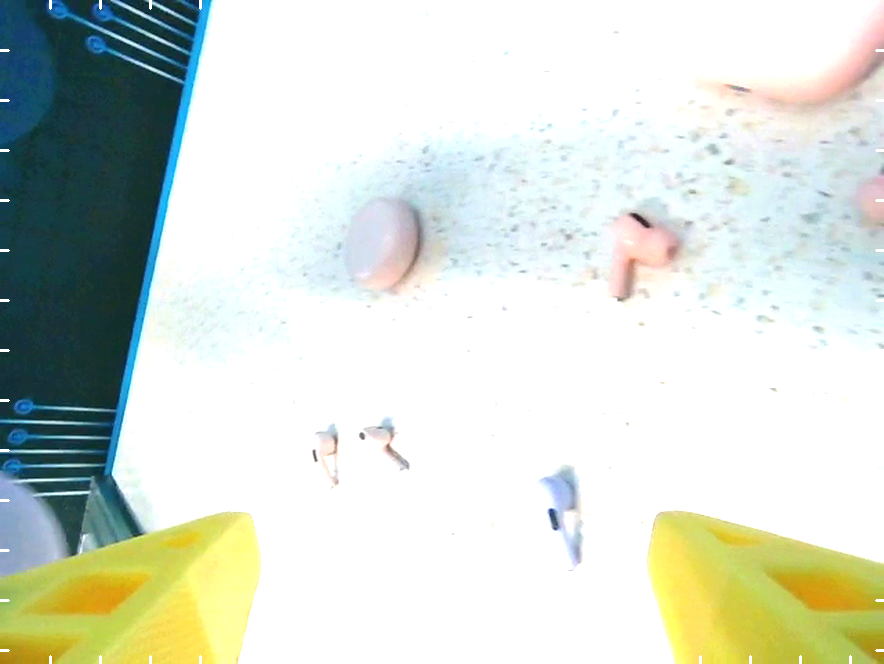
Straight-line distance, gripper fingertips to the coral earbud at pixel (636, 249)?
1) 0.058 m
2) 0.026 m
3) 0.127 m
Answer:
3
